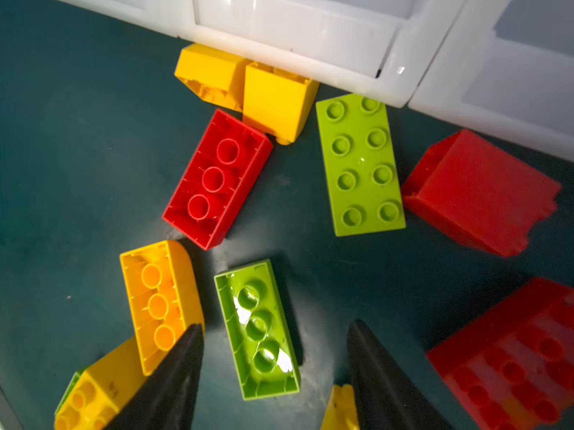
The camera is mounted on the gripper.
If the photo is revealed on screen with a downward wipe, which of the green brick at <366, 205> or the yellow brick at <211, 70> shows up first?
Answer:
The yellow brick.
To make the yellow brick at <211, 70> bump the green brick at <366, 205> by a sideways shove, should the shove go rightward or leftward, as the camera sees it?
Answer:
Rightward.
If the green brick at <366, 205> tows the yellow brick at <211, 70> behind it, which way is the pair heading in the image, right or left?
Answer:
Right.
